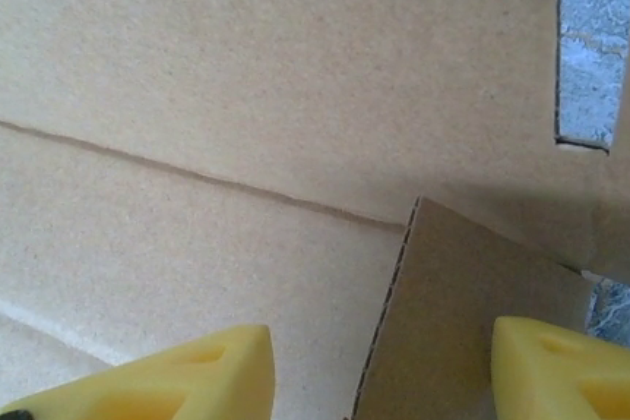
Operator: Tell me the horizontal and vertical moves to align the end effector with the paper box at (199, 0).
Robot: 28 mm left and 53 mm up to line up with the paper box at (199, 0).
Operator: Along the direction of approach, how far does the paper box at (199, 0) lie ahead of the tips?
Robot: About 18 mm, forward only.
